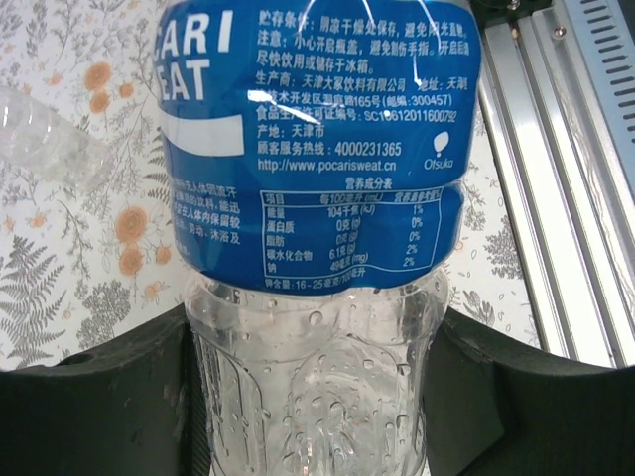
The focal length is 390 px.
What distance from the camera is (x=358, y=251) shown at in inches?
2.58

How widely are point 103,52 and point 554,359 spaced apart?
59.0cm

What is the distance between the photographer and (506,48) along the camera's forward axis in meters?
0.363

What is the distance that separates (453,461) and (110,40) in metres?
0.593

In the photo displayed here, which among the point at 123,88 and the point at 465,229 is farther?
the point at 123,88

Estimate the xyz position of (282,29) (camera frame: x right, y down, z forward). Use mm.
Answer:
(-4, -28, 52)

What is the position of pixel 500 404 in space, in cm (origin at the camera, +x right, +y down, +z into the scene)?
(3.1, 2.8, 6.5)

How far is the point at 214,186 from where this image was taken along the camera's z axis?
6.0cm

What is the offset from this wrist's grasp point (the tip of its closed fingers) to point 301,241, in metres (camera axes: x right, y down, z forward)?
(-0.003, -0.018, -0.088)

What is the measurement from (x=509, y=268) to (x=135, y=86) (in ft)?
1.499

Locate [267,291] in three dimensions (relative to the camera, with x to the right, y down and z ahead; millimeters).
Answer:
(-8, 9, 65)

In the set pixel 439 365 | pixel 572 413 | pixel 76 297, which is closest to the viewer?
pixel 572 413

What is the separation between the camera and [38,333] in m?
0.418

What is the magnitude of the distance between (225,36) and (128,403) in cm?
6.3

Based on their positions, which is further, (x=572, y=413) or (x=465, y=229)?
(x=465, y=229)

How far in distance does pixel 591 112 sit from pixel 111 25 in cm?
56.1

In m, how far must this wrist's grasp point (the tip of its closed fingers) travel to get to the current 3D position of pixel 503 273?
0.229

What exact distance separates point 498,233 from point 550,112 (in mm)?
120

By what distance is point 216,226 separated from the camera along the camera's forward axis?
0.063m

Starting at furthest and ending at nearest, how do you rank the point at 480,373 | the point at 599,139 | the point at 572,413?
the point at 599,139 > the point at 480,373 > the point at 572,413

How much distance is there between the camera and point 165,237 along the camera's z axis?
0.406 meters

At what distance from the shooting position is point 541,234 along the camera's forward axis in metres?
0.318

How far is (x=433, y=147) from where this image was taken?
6.1 centimetres

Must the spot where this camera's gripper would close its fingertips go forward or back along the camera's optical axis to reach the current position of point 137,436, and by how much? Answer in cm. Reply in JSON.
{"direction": "back", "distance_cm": 7.7}

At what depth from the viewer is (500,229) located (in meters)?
0.327

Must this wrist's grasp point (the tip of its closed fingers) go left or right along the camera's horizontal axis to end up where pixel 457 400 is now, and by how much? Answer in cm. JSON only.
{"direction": "right", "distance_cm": 3.1}
